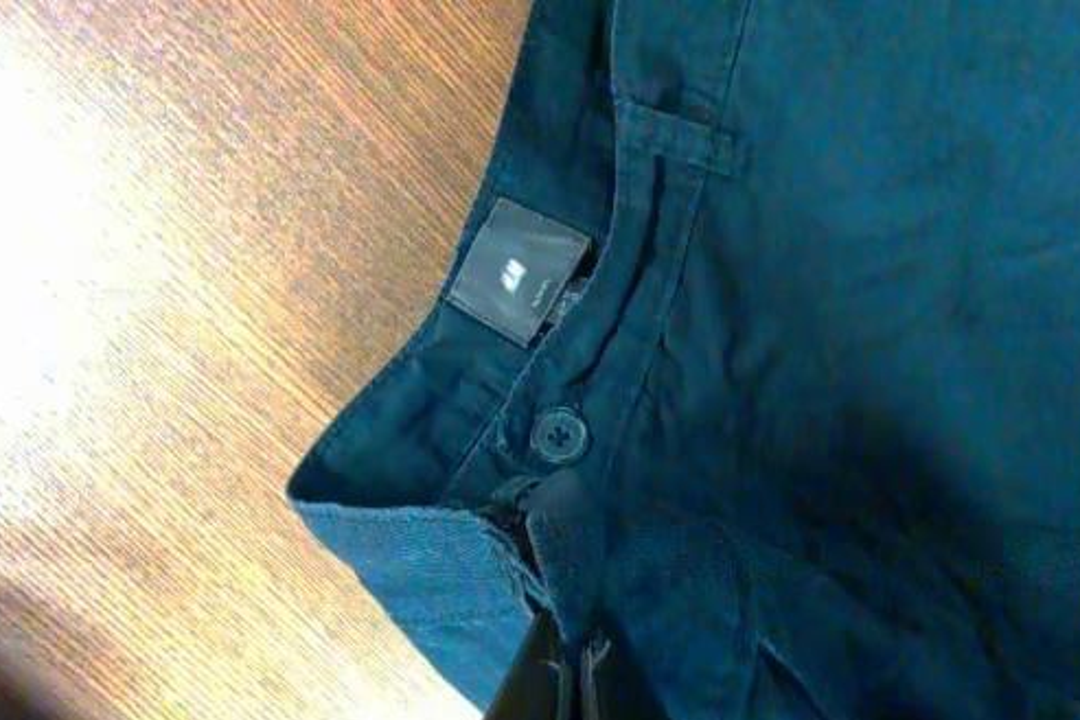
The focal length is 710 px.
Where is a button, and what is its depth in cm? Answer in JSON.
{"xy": [564, 434], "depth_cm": 22.6}
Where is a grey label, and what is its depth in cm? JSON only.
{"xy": [520, 272], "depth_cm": 22.1}
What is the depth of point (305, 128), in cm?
21.6
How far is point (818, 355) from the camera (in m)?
0.24
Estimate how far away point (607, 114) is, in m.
0.22
